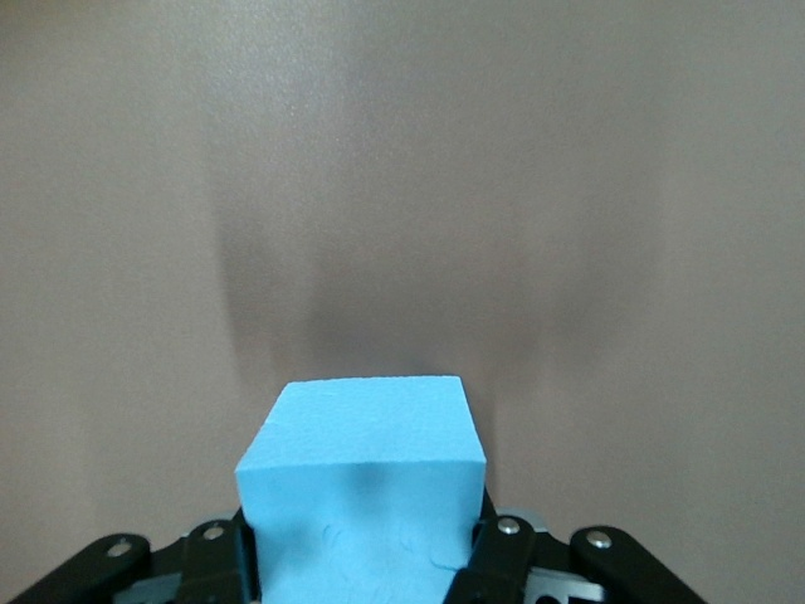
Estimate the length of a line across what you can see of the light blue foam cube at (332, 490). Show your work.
Actual size ≈ 5.7 cm
Opposite edges: (239, 490), (482, 490)
Size in pixels = 482 − 239 = 243 px
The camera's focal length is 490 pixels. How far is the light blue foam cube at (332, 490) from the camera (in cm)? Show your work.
Distance from the camera = focal length × actual size ÷ size in pixels = 490 × 5.7 ÷ 243 = 11.5 cm
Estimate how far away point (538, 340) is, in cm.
17.2
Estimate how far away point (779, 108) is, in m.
0.157
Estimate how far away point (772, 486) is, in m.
0.187
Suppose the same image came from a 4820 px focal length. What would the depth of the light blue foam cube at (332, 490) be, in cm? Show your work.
Distance from the camera = focal length × actual size ÷ size in pixels = 4820 × 5.7 ÷ 243 = 113.1 cm
